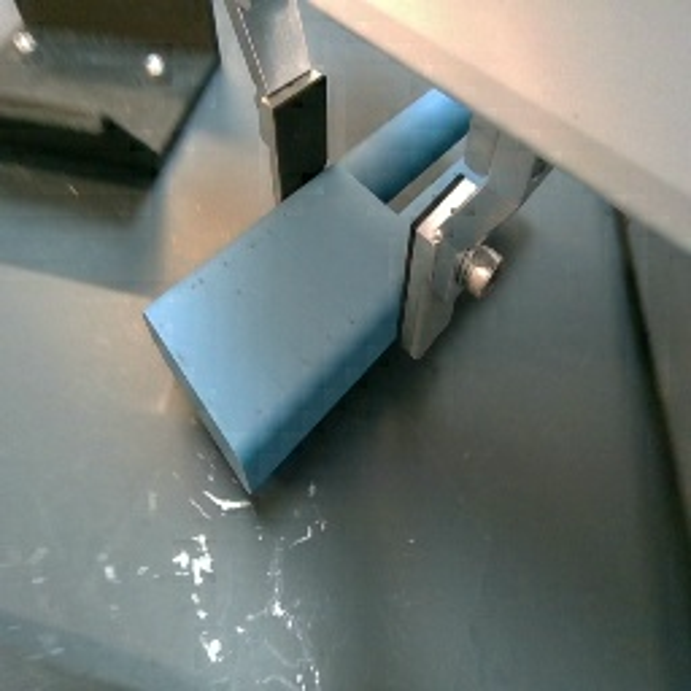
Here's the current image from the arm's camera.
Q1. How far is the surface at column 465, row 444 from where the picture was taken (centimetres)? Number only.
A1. 13.7

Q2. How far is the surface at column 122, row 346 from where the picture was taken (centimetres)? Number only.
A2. 15.2

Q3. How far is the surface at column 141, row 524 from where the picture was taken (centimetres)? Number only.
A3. 12.4

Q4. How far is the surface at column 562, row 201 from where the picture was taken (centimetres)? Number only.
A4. 19.2

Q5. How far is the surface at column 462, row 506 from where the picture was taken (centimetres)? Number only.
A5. 12.8

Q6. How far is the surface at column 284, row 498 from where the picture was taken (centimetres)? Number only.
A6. 12.8

